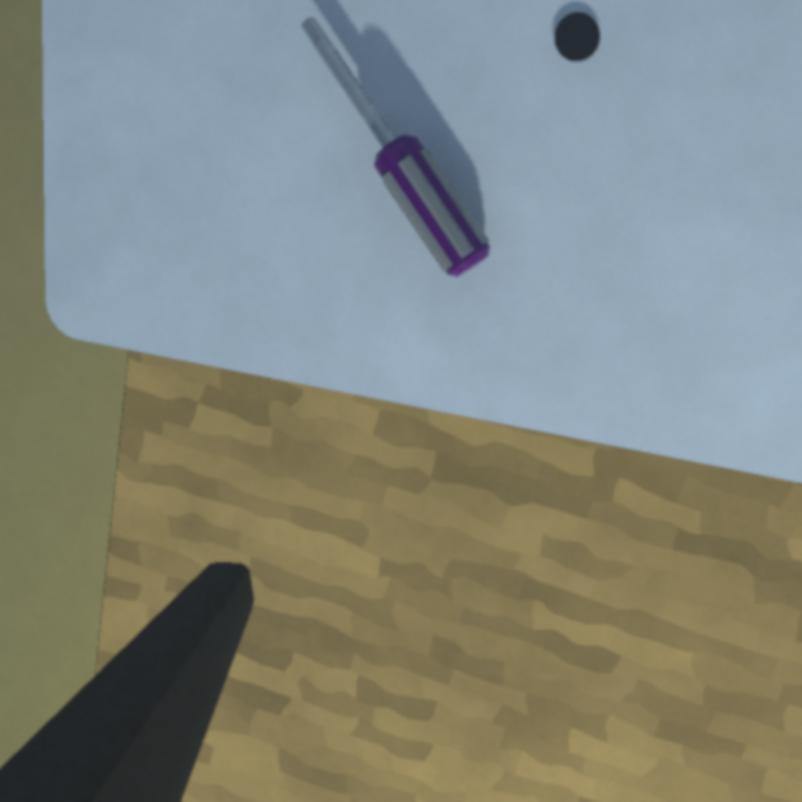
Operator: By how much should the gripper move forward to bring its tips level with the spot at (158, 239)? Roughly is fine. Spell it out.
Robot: Thirty-two centimetres.
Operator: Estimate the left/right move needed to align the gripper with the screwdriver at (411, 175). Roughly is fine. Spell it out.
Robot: Left: six centimetres.
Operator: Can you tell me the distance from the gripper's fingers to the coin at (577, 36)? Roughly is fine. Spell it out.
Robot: Thirty-one centimetres.
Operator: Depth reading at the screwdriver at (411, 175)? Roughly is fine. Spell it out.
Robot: Thirty-six centimetres.
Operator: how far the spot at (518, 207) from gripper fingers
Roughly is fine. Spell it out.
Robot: Thirty centimetres.
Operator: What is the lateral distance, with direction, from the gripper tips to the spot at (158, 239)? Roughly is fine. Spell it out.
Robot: Left: nineteen centimetres.
